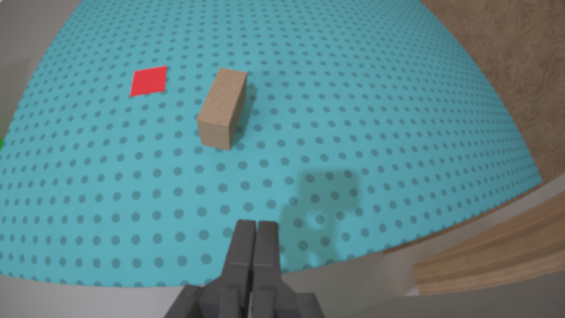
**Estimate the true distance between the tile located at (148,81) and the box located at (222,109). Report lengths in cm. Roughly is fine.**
16 cm

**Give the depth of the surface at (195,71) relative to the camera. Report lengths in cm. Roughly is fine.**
34 cm

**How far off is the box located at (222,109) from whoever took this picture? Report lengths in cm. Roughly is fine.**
26 cm

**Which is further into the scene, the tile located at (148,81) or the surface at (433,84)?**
the surface at (433,84)

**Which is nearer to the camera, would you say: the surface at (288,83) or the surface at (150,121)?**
the surface at (150,121)

